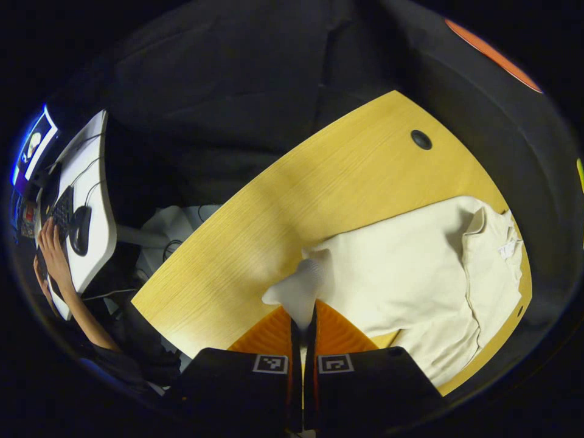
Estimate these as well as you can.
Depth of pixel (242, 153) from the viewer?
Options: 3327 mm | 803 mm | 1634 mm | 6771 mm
803 mm
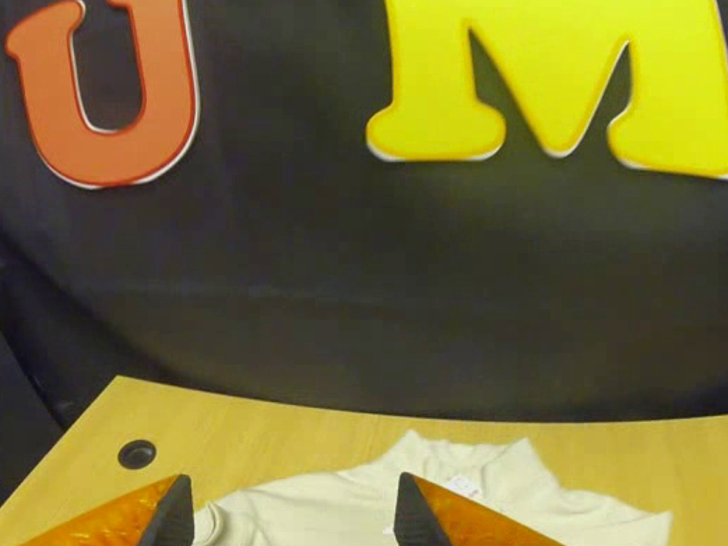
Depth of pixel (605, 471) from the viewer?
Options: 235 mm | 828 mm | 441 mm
441 mm
